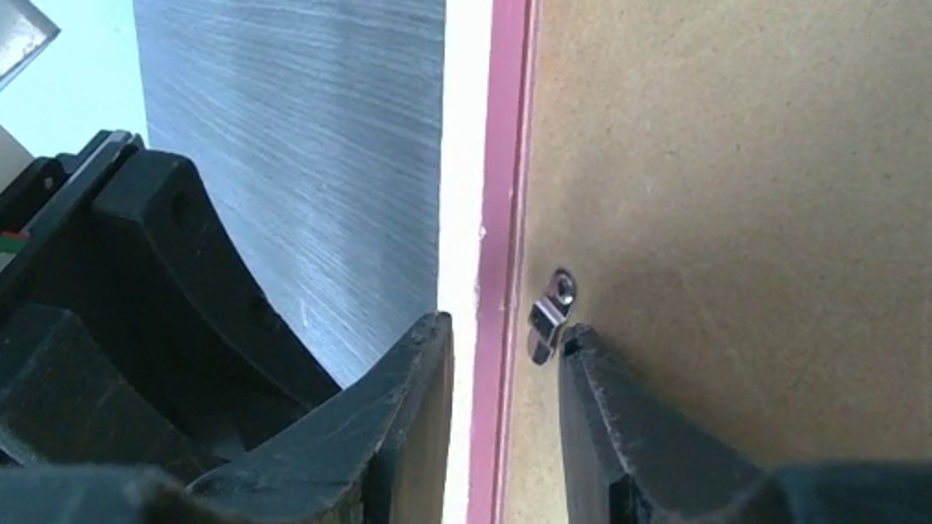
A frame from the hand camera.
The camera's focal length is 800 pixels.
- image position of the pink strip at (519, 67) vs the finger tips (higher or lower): Higher.
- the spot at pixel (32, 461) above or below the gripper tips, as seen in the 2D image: Below.
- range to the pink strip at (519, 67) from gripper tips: 5.3 centimetres.
